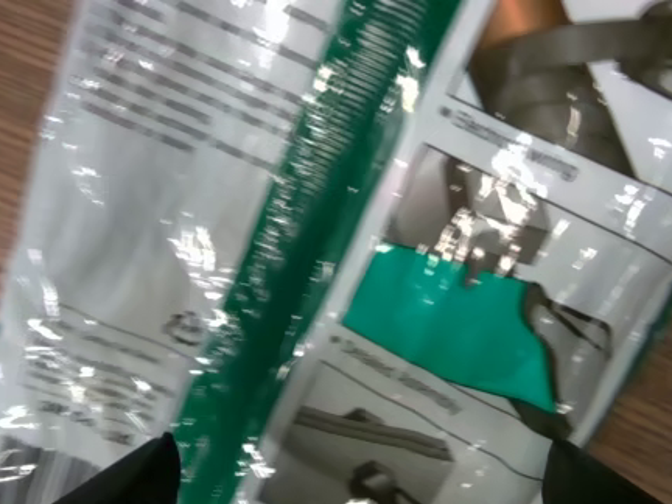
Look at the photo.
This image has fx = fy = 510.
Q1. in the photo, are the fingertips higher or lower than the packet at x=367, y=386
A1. lower

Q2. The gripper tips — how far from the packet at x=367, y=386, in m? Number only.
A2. 0.015

